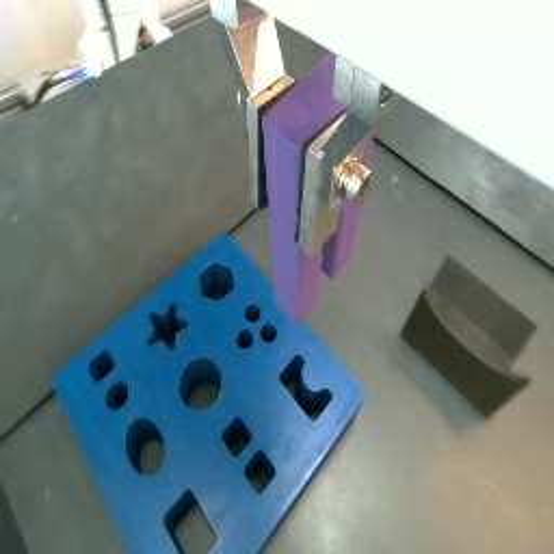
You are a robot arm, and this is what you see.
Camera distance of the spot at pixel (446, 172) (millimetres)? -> 556 millimetres from the camera.
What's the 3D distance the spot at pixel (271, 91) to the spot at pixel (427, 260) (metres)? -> Best guess: 0.434 metres.
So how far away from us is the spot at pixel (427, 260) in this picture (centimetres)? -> 49.6 centimetres.
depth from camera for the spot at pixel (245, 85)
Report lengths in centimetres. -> 12.3 centimetres, roughly.
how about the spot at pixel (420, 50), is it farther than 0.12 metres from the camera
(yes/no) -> no
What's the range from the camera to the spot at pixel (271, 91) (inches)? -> 5.1 inches.
